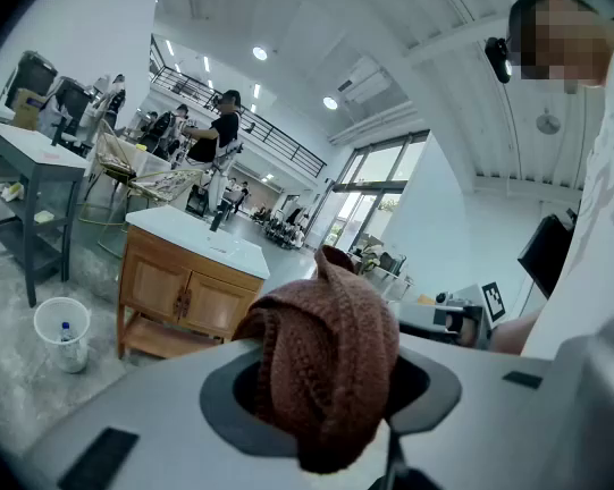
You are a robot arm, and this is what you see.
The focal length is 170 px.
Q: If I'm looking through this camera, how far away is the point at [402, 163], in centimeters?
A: 349.5 cm
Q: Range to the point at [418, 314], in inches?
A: 6.3 in
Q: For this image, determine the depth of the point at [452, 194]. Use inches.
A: 77.3 in
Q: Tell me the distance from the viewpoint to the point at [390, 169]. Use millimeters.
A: 3681 mm
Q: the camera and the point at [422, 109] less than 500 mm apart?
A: Nope
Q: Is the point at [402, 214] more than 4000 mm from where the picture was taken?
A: Nope
